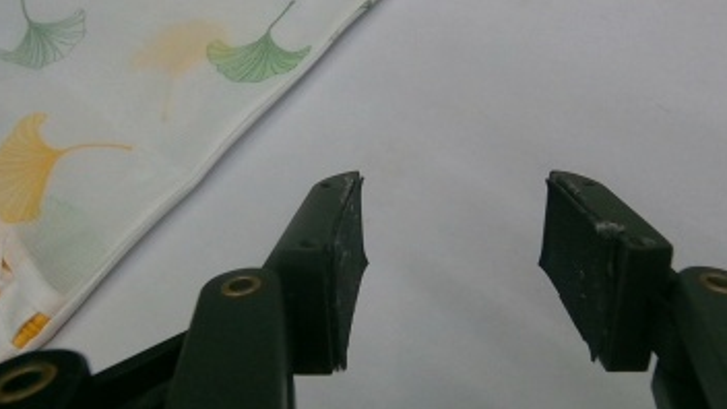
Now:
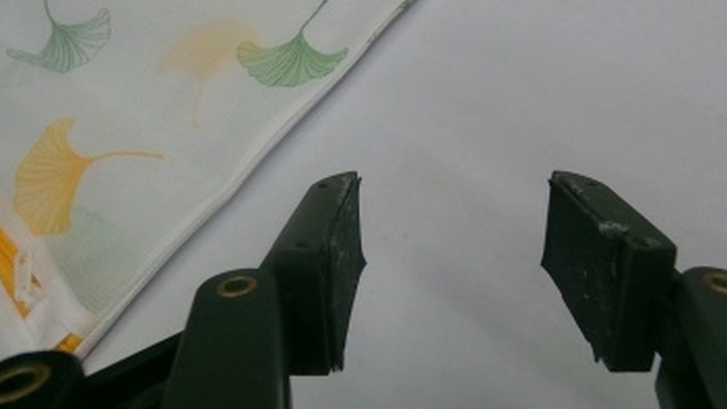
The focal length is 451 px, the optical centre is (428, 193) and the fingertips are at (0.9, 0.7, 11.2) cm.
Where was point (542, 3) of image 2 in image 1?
[501, 4]
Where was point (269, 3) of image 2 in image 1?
[238, 3]
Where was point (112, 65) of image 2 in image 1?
[86, 61]
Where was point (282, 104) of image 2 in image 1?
[248, 99]
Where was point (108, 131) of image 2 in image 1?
[80, 124]
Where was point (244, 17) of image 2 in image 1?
[214, 17]
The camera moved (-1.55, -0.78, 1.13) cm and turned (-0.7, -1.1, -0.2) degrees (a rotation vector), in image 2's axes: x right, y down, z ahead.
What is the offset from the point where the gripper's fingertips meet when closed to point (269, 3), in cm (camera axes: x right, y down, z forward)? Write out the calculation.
In image 1: (238, 3)
Lens distortion: small
With the camera's turn undone = (238, 3) rotated by (0.7, 1.1, 0.2) degrees = (248, -3)
Shift in x = 248 - 269 = -21 px
Pixels from centre = 248 - 428 = -180 px
Depth = (focal length * move right - pixels from centre * move ahead) / shift = (451 * (-1.55) - (-180) * 1.13) / (-21) = (-699.05 - (-203.4)) / (-21) = -495.65 / (-21) = 23.6 cm
Right of the camera ~ -8.4 cm
Down from the camera ~ -10.1 cm
Offset = (right, down, depth) - fingertips = (-8.4, -10.1, 23.6) - (0.9, 0.7, 11.2) = (-9.3, -10.8, 12.4) cm
Would closing now pinch that exact spot? no
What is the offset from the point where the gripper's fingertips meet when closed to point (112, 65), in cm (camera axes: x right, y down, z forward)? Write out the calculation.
In image 1: (86, 61)
Lens distortion: small, but the shift is too small to rely on once the turn is undone
Depth ~ 22.8 cm
Right of the camera ~ -16.2 cm
Down from the camera ~ -6.6 cm
Offset = (right, down, depth) - fingertips = (-16.2, -6.6, 22.8) - (0.9, 0.7, 11.2) = (-17.1, -7.3, 11.6) cm
Would closing now pinch that exact spot? no
